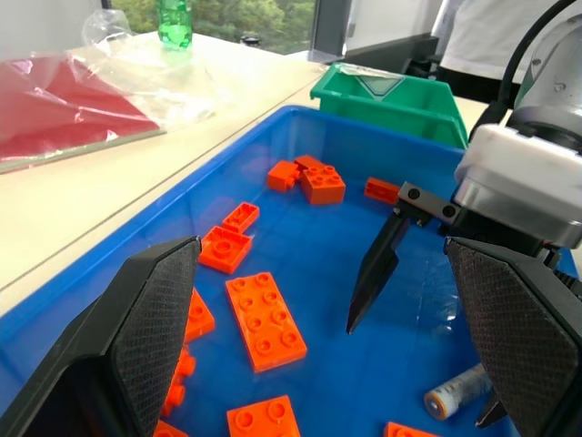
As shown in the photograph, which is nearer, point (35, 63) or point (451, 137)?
point (451, 137)

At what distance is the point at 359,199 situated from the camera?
0.331 m

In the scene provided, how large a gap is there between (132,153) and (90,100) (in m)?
0.097

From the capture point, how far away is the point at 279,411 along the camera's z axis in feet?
0.556

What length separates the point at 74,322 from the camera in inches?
2.42

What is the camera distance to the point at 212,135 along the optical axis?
0.421 metres

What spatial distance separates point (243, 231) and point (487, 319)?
21.1 cm

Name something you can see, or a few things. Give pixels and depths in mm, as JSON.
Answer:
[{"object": "battery", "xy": [460, 391], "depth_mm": 183}]

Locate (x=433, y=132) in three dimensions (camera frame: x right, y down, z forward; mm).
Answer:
(136, -85, 336)

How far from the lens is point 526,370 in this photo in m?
0.067

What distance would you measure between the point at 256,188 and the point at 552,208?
230 millimetres

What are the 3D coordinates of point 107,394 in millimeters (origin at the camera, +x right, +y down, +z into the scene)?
(-30, 28, 58)

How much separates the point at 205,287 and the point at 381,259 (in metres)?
0.113

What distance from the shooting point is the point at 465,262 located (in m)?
0.093

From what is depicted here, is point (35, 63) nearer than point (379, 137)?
No

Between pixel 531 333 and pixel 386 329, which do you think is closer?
pixel 531 333

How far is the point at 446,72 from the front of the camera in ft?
3.024

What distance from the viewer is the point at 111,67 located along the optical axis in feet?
1.615
